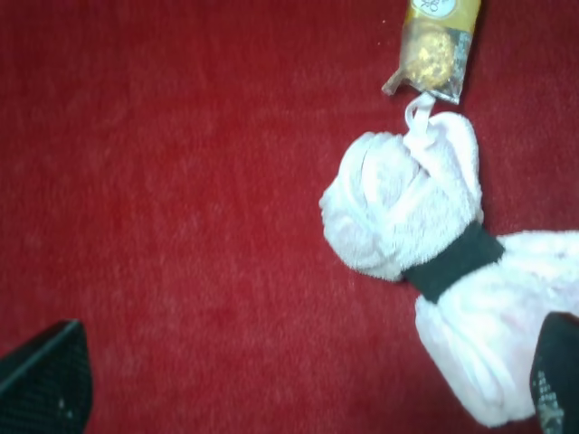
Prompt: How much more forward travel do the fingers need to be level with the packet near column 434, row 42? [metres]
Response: 0.271 metres forward.

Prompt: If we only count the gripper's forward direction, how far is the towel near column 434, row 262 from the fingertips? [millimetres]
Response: Still 171 millimetres.

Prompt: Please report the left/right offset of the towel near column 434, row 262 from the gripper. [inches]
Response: It's 3.0 inches right.

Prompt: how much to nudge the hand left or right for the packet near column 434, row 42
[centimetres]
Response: Looks like 8.9 centimetres right.

